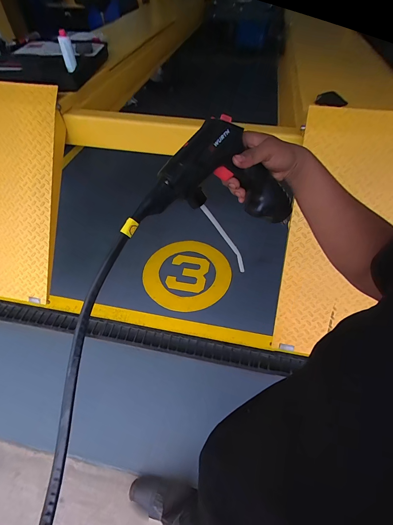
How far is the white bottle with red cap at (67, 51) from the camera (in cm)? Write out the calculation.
Opposite edges: (60, 29), (73, 71)
Real span ≈ 19.7 cm
Span in the image = sqrt((73 - 60)^2 + (71 - 29)^2) = 44 px
Focal length ≈ 260 px
Distance from the camera = focal length * real span / span in the image = 260 * 19.7 / 44 = 116.4 cm
